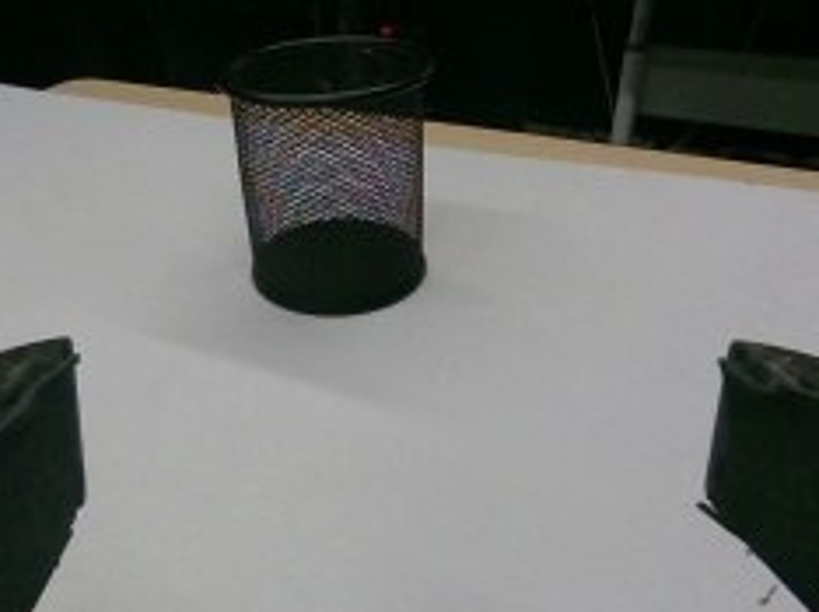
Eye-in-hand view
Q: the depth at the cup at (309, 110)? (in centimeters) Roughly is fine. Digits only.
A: 28
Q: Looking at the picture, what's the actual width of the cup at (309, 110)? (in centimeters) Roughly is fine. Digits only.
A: 7
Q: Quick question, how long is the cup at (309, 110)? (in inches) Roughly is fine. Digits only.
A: 5
